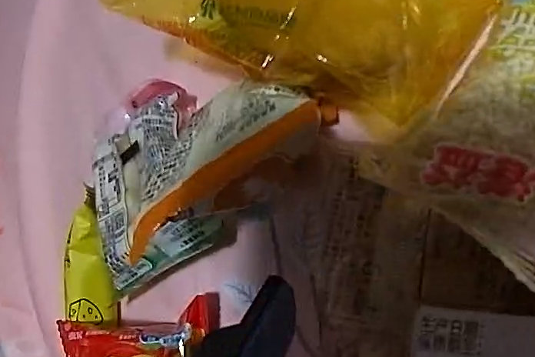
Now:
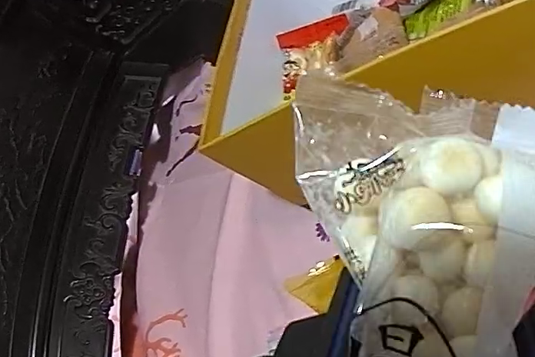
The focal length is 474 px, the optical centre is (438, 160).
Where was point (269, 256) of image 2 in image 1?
[95, 16]
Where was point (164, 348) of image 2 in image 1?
out of view
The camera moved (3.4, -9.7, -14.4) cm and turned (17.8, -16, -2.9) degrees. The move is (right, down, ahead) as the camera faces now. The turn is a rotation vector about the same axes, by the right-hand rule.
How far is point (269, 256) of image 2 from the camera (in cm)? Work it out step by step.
Match in image 1: (95, 16)
Lens distortion: too large to triangulate
Estimated depth ≈ 38.7 cm
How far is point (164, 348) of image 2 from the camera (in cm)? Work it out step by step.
Match in image 1: out of view, so can't triangulate
Estimated depth ≈ 39.0 cm
